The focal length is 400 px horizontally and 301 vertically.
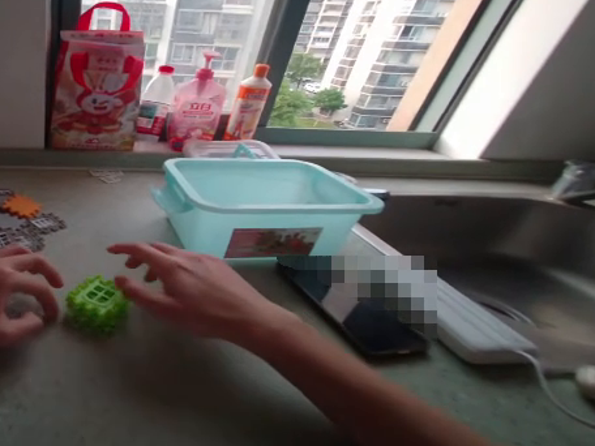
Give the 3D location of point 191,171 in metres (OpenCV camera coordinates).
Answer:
(-0.131, -0.090, 0.581)

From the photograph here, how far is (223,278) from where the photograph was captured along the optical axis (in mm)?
389

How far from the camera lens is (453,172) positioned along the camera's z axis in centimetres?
119.6

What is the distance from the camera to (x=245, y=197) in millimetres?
612

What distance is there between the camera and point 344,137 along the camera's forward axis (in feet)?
3.784

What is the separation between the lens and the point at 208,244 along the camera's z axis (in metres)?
0.528

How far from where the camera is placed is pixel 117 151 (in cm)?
72.0

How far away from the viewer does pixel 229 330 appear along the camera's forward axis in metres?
0.368

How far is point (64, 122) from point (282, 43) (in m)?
0.478

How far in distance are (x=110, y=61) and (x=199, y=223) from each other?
0.389m

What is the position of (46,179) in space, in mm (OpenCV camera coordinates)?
(-403, -83, 614)

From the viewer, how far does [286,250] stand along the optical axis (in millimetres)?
592

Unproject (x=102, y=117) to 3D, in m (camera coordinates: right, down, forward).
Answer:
(-0.310, -0.236, 0.642)

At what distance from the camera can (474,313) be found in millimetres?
579

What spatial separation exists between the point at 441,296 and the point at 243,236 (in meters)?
0.213
